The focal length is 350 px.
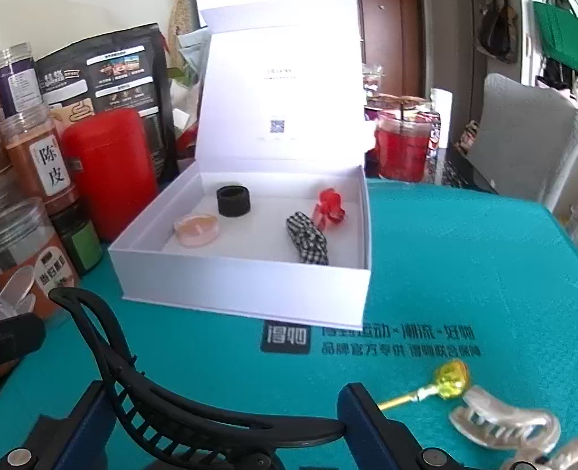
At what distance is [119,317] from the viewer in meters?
0.277

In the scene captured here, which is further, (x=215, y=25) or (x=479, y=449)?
(x=215, y=25)

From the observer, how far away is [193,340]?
257 millimetres

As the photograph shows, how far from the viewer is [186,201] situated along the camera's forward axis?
1.380 ft

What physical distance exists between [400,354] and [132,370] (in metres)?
0.206

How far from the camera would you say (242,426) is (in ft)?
0.315

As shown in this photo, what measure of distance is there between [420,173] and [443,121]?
0.909 ft

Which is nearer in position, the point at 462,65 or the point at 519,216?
the point at 519,216

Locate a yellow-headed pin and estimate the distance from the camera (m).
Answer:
[432, 385], 0.206 m

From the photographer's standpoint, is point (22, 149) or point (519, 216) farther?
point (519, 216)

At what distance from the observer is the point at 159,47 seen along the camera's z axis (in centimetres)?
43.8

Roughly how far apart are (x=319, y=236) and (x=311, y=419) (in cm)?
23.5

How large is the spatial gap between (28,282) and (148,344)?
0.402 ft

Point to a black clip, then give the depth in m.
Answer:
(179, 402), 0.096 m

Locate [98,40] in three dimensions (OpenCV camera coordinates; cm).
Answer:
(-25.1, -29.4, 38.8)

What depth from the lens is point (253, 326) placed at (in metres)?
0.271

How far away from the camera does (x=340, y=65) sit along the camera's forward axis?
434mm

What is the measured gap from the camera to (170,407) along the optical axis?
0.093 metres

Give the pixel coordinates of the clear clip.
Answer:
(1, 301)

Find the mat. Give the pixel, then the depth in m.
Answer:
[460,273], 0.325 m

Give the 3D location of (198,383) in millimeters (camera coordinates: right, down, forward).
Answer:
(-62, 104, 222)
